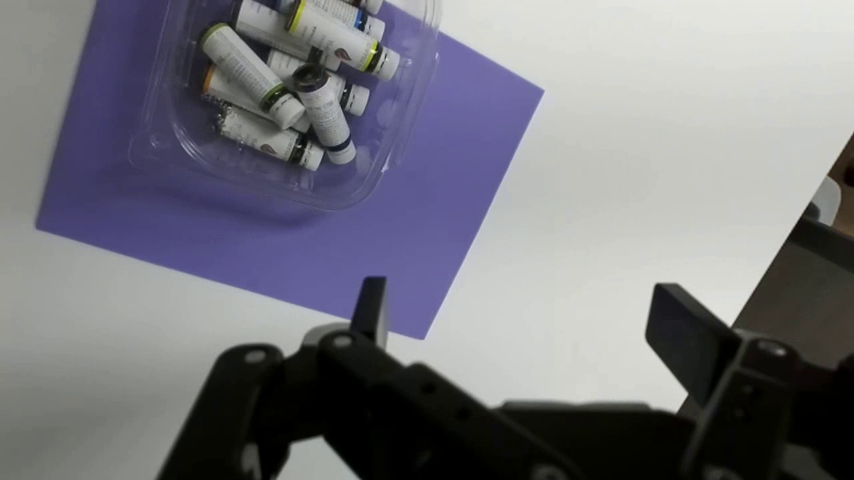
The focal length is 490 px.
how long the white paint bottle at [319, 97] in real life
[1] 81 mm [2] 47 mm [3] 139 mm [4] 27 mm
[1]
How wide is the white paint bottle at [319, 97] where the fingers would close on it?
23 mm
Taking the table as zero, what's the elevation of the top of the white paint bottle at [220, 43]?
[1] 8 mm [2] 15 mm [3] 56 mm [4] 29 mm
[3]
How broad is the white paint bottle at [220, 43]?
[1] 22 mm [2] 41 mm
[1]
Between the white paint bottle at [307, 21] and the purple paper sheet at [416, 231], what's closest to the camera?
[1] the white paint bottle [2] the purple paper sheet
[1]
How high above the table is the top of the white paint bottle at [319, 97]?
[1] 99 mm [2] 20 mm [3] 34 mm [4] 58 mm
[4]
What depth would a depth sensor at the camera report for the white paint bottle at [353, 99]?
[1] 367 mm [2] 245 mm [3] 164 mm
[1]
